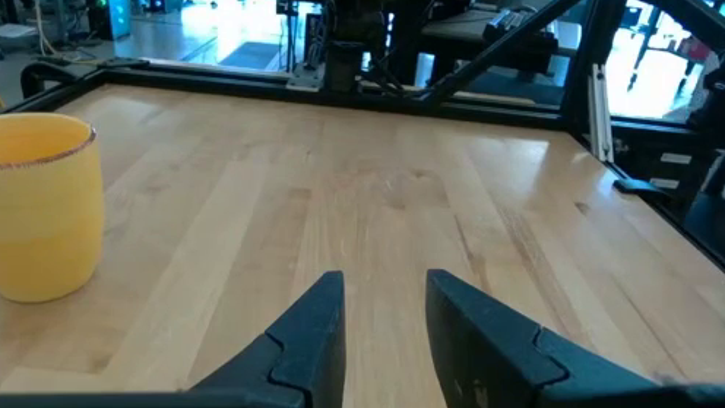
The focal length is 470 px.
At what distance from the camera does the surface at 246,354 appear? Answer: Approximately 67 millimetres.
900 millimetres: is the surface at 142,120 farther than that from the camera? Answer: No.
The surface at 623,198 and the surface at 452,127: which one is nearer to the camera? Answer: The surface at 623,198.
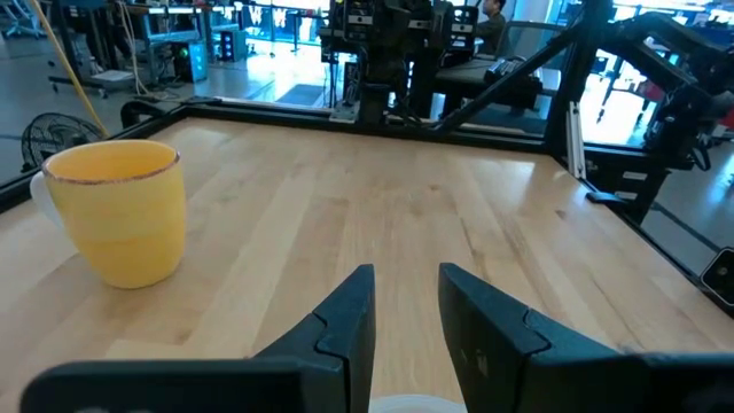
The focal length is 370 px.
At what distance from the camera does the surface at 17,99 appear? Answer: Approximately 3334 millimetres.
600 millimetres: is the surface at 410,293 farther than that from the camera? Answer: No.
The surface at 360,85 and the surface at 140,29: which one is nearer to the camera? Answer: The surface at 360,85.
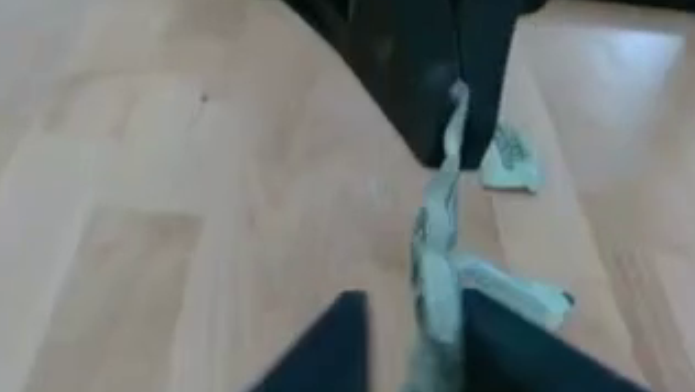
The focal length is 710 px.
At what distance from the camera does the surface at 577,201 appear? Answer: Approximately 364 millimetres.
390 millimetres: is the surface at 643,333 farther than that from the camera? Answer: No.
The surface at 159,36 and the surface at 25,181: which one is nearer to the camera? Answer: The surface at 25,181.
